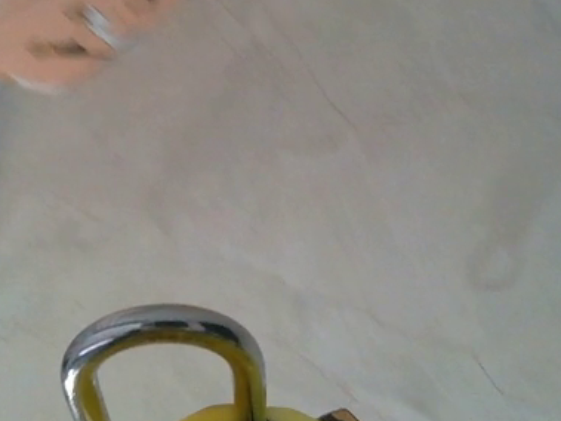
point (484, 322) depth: 19.3 centimeters
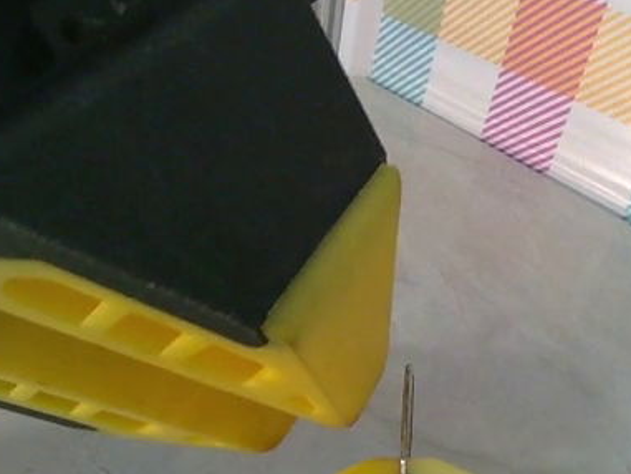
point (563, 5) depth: 57.7 centimeters
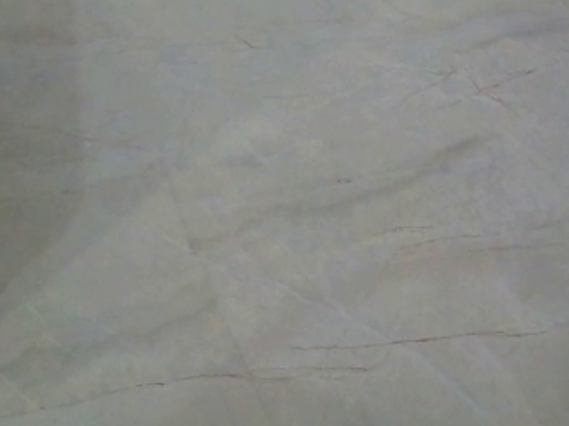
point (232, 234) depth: 19.9 centimeters
